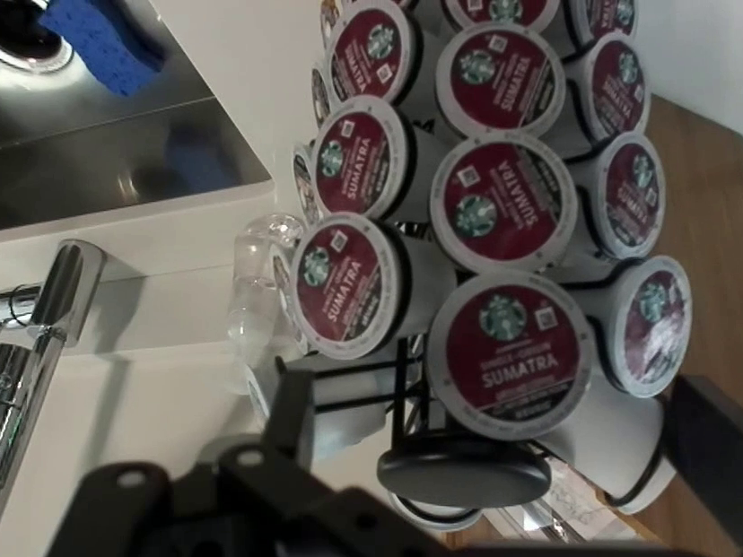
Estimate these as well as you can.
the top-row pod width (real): 4.9 cm
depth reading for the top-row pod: 19.0 cm
